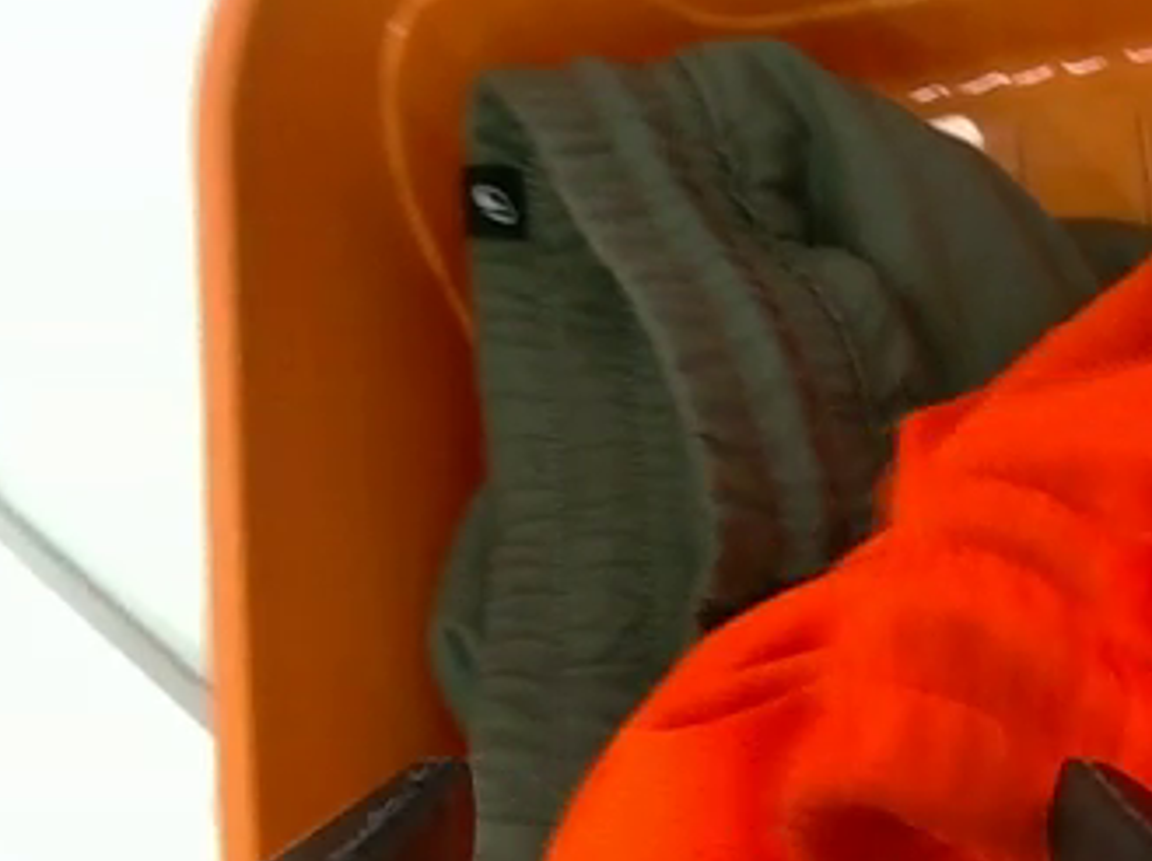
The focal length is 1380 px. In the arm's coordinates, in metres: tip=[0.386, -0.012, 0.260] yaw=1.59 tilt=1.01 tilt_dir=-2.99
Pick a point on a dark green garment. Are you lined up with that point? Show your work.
Dark green garment: pixel (740, 260)
Where the gripper would land if it went straight down: (950, 795)
Gap right in the image ≈ -0.029 m
Gap up in the image ≈ 0.109 m
Image right, in the arm's axes = (cos(yaw), sin(yaw)) = (cos(1.59), sin(1.59)) = (-0.019, 1.000)
Image up, in the arm's axes = (-sin(yaw), cos(yaw)) = (-1.000, -0.019)
Move = gap right × image right + gap up × image up = -0.029 × (-0.019, 1.000) + 0.109 × (-1.000, -0.019) = (-0.108, -0.031) m
Target = tip + move = (0.386, -0.012) + (-0.108, -0.031) = (0.278, -0.043) m
Distance to move = √((-0.108)² + (-0.031)²) = 0.112 m
Lined up (within 0.02 m)? 0.112 ≥ 0.02, so no
